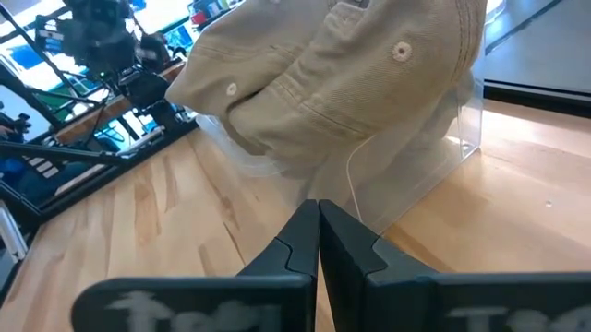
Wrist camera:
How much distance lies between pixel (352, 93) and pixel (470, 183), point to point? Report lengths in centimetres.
Around 21.9 centimetres, point to point.
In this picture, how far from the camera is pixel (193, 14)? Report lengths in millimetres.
Around 3388 millimetres.
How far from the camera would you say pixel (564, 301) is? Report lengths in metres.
Somewhere near 0.035 metres.
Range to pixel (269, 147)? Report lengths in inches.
I'd say 6.9 inches.
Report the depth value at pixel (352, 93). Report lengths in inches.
5.8 inches.
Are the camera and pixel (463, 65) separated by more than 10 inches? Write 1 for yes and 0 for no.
0
